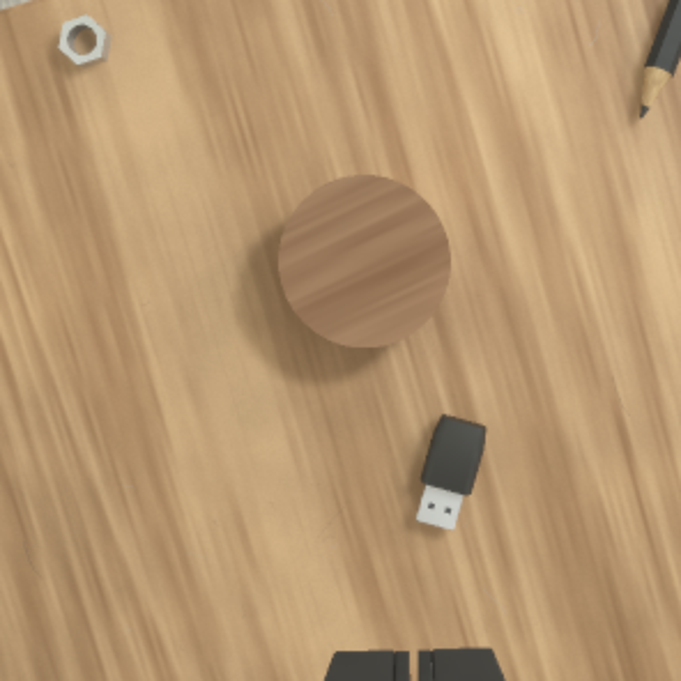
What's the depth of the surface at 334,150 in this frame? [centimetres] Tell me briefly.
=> Estimated at 34.4 cm.
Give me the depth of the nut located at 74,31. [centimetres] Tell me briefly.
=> Roughly 34.5 cm.
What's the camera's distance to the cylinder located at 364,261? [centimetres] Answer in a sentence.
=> It's roughly 32.3 cm from the lens.
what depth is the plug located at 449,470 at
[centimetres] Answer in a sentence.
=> Its depth is about 33.9 cm.
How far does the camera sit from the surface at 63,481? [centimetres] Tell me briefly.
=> Roughly 36.1 cm from the viewpoint.
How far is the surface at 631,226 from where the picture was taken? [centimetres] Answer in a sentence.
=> It's roughly 33.7 cm from the lens.
